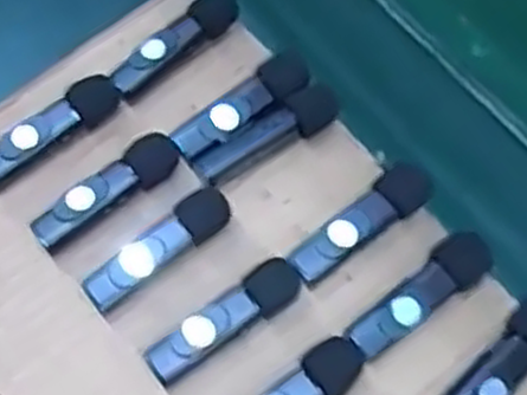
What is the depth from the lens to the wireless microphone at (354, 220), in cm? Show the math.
Edge pixels: (294, 267), (426, 172)
Physical size across the line of sight ≈ 6.3 cm
Apparent size = √((426 − 294)² + (267 − 172)²) = 163 px
Focal length ≈ 890 px
Distance = focal length × physical size / apparent size = 890 × 6.3 / 163 = 34.4 cm
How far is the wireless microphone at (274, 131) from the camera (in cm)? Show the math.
Edge pixels: (204, 180), (334, 94)
Physical size across the line of sight ≈ 6.4 cm
Apparent size = √((334 − 204)² + (180 − 94)²) = 156 px
Distance = focal length × physical size / apparent size = 890 × 6.4 / 156 = 36.5 cm
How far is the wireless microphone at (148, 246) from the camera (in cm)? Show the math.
Edge pixels: (89, 296), (225, 197)
Physical size across the line of sight ≈ 6.6 cm
Apparent size = √((225 − 89)² + (296 − 197)²) = 168 px
Distance = focal length × physical size / apparent size = 890 × 6.6 / 168 = 35.0 cm
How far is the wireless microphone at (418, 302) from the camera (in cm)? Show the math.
Edge pixels: (362, 352), (483, 239)
Physical size across the line of sight ≈ 6.2 cm
Apparent size = √((483 − 362)² + (352 − 239)²) = 166 px
Distance = focal length × physical size / apparent size = 890 × 6.2 / 166 = 33.2 cm
